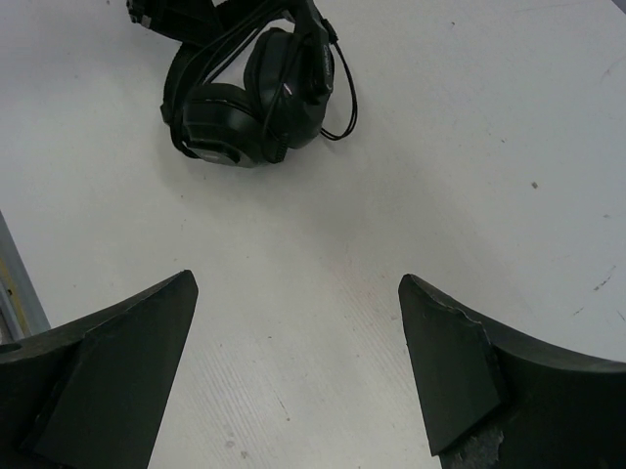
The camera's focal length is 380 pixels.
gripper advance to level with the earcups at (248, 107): 0.175 m
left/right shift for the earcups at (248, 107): Left 0.043 m
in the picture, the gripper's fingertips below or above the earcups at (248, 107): Below
